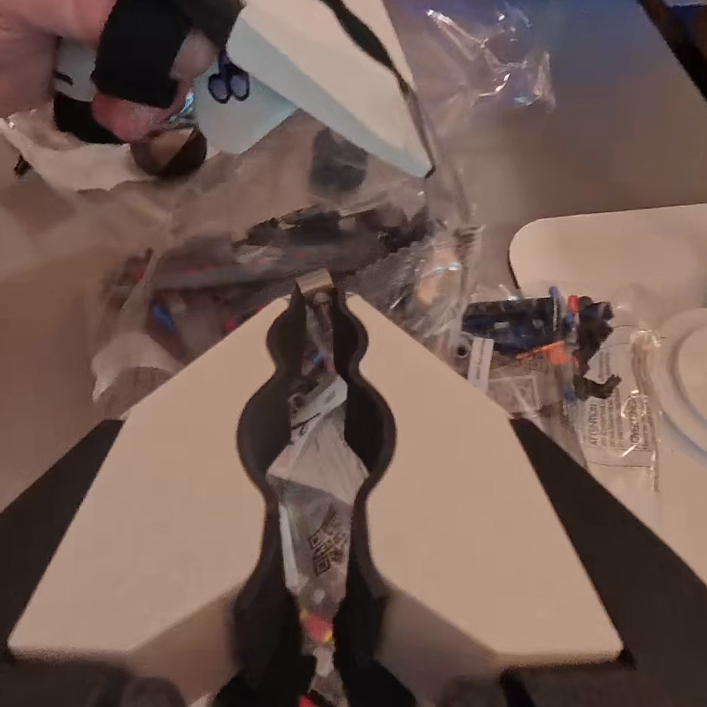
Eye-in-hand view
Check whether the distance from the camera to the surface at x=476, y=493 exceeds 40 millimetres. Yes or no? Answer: Yes.
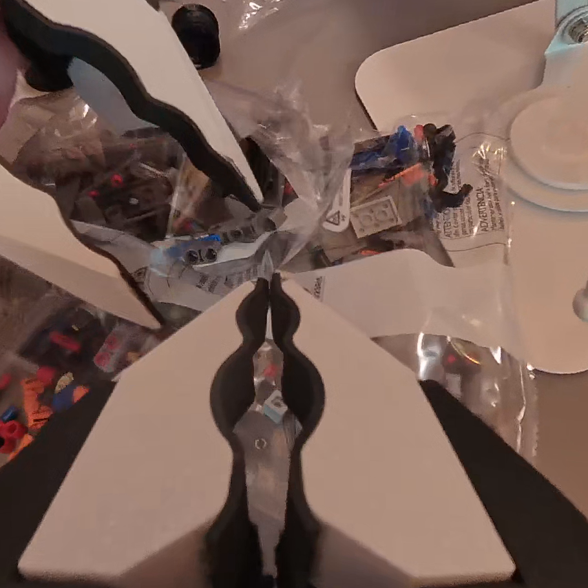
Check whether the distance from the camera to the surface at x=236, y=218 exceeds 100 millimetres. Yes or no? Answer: Yes.
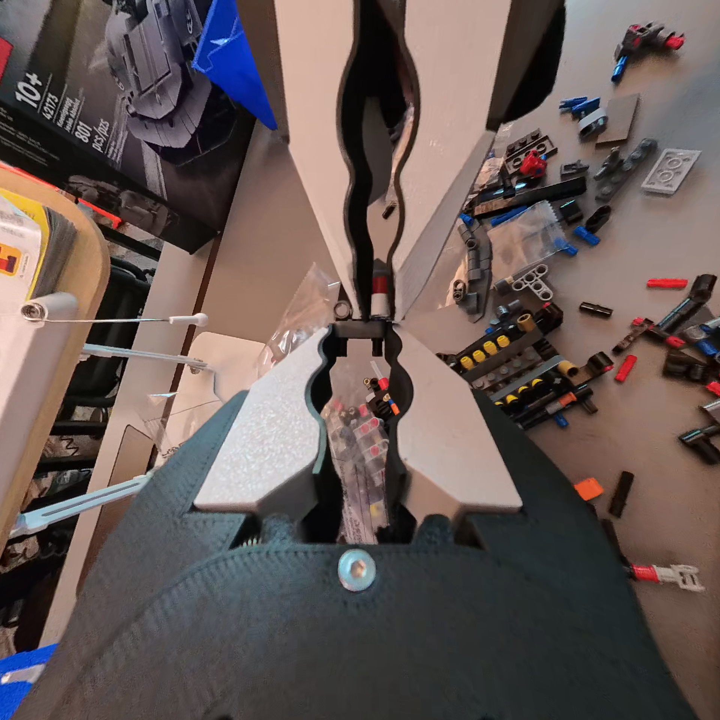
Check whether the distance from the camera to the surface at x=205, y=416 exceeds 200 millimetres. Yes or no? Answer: Yes.
